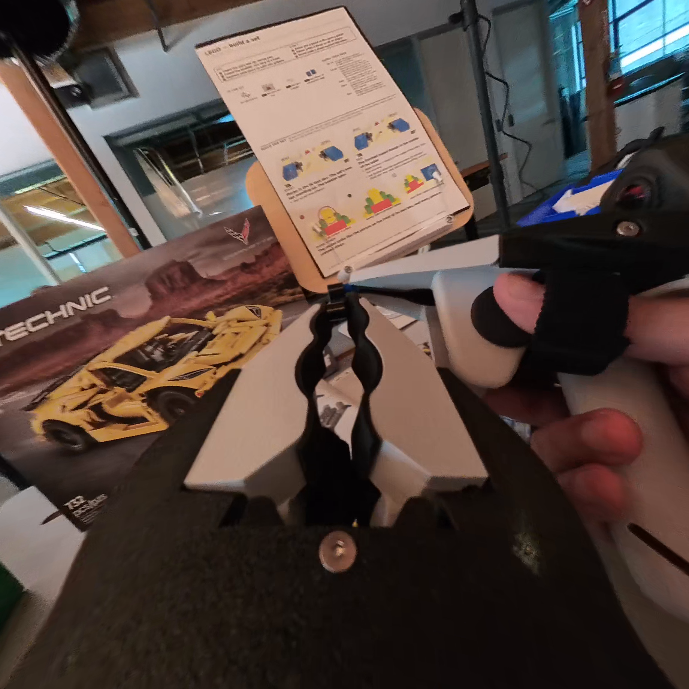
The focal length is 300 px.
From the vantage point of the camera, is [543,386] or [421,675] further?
[543,386]

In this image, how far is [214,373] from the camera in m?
0.400

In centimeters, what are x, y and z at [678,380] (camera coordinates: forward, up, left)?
(9.8, -1.1, -10.8)

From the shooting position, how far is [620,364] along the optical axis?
4.30 inches

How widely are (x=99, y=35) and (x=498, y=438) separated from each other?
173.15 inches

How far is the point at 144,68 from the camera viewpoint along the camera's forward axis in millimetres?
2865

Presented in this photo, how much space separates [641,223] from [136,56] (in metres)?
4.366

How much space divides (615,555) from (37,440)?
510mm

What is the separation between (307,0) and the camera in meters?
3.127

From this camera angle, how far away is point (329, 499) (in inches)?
7.35

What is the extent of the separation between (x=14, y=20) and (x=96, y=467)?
1654 mm

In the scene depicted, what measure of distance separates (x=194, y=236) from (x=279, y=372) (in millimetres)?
348

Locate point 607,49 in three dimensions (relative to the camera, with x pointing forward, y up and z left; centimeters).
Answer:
(299.8, 295.3, -262.4)

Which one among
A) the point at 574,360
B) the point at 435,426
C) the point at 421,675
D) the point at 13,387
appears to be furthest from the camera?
the point at 13,387

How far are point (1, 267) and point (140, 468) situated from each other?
4.513 meters

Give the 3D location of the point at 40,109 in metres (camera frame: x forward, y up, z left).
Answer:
(1.822, 1.442, 1.865)

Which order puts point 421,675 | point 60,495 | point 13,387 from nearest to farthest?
point 421,675
point 13,387
point 60,495

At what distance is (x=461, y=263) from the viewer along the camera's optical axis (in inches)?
4.72

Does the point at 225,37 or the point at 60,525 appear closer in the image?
the point at 60,525

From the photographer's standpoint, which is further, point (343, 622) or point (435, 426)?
point (435, 426)

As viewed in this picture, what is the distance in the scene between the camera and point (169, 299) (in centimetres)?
36.5

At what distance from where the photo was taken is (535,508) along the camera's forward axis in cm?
6.0

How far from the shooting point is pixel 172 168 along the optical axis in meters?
3.588
